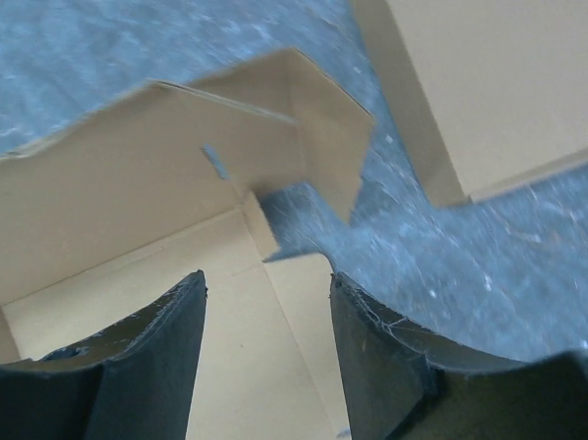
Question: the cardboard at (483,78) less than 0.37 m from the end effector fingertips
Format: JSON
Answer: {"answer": true}

